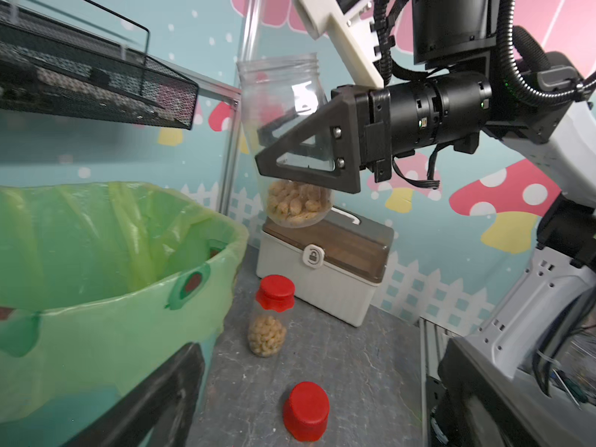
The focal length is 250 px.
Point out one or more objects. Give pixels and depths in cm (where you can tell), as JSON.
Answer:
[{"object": "teal bin", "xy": [76, 348], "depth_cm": 16.9}, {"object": "red lid", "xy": [306, 410], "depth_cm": 37.6}, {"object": "open clear jar", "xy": [281, 97]}]

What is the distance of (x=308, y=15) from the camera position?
166 millimetres

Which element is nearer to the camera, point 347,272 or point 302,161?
point 302,161

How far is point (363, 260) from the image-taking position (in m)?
0.569

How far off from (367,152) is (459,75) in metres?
0.109

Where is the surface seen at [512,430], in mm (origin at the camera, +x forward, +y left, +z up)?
(58, -53, -48)

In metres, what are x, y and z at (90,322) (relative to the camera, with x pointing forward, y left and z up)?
(0.169, 0.127, -0.057)

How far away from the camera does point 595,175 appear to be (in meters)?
0.235

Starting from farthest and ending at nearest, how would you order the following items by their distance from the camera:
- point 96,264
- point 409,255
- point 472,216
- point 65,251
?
1. point 409,255
2. point 472,216
3. point 96,264
4. point 65,251

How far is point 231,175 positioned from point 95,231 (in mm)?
592

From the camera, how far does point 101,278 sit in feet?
1.070

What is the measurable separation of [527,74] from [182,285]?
1.087ft

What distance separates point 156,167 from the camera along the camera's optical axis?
67.1 cm

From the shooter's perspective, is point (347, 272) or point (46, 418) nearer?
point (46, 418)

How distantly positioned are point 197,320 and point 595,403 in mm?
915

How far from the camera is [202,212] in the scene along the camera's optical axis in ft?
1.109

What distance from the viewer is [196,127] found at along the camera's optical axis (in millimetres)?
732

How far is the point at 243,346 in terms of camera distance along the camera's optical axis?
0.490 meters
